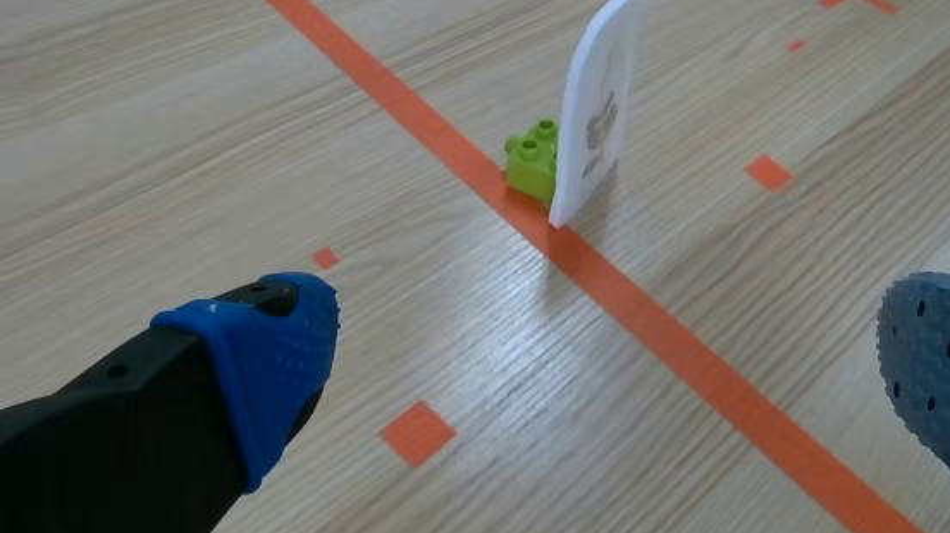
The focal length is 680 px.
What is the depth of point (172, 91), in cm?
33.5
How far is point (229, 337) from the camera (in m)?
0.085
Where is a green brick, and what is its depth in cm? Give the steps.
Position in the image: (532, 160)
Endpoints: (528, 194), (532, 125)
Size in the image = sqrt((532 - 528)^2 + (194 - 125)^2) = 69 px
True size ≈ 3.4 cm
Distance = focal length * true size / size in the image = 680 * 3.4 / 69 = 33.5 cm
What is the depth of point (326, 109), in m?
0.338
